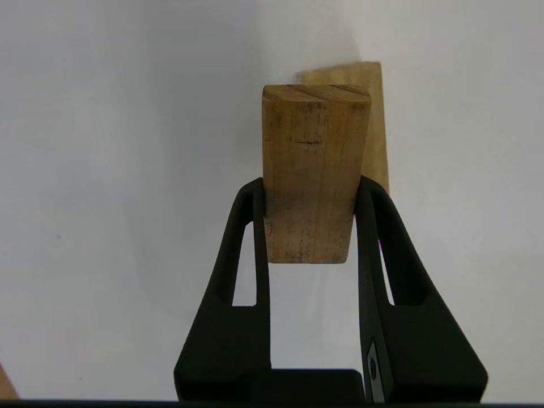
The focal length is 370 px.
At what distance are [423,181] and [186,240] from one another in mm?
155

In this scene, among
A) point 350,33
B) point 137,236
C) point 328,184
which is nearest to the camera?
point 328,184

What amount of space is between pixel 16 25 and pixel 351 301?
256 mm

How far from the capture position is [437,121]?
0.219 m

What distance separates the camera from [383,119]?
0.213 m

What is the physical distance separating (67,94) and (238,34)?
0.325 ft

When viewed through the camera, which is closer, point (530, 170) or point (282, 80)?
point (282, 80)

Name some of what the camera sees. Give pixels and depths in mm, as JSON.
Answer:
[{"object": "rectangular block", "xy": [313, 169], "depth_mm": 120}]

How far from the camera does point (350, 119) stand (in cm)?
11.2

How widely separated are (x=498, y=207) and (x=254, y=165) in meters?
0.164

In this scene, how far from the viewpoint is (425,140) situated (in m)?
0.222

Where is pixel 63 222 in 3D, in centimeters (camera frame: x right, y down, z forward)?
(-12.8, 1.2, 22.4)

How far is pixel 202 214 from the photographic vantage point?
228mm

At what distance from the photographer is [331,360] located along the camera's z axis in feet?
0.898

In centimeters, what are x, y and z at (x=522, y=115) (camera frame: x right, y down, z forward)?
(15.3, -5.4, 22.1)

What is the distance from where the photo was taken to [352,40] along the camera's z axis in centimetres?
20.1

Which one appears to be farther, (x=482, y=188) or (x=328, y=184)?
(x=482, y=188)

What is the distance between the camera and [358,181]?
0.123 m
